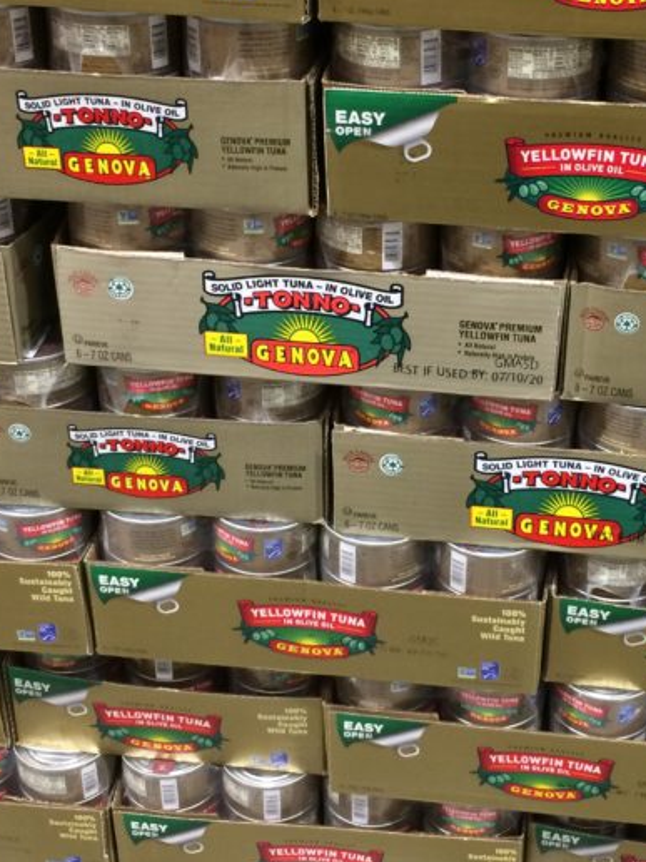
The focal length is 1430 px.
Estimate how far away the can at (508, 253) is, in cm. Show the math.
Opposite edges: (440, 250), (563, 258)
Real size ≈ 8.5 cm
Apparent size = √((563 - 440)² + (258 - 250)²) = 123 px
Distance from the camera = focal length × real size / apparent size = 1430 × 8.5 / 123 = 98.8 cm
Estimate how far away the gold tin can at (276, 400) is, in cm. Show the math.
Opposite edges: (214, 399), (324, 404)
Real size ≈ 8.3 cm
Apparent size = √((324 - 214)² + (404 - 399)²) = 110 px
Distance from the camera = focal length × real size / apparent size = 1430 × 8.3 / 110 = 107.9 cm
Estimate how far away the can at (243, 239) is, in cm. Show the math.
Opposite edges: (190, 234), (311, 241)
Real size ≈ 8.7 cm
Apparent size = √((311 - 190)² + (241 - 234)²) = 121 px
Distance from the camera = focal length × real size / apparent size = 1430 × 8.7 / 121 = 102.8 cm
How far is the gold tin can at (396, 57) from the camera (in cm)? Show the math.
Opposite edges: (331, 54), (462, 63)
Real size ≈ 8.8 cm
Apparent size = √((462 - 331)² + (63 - 54)²) = 131 px
Distance from the camera = focal length × real size / apparent size = 1430 × 8.8 / 131 = 96.1 cm
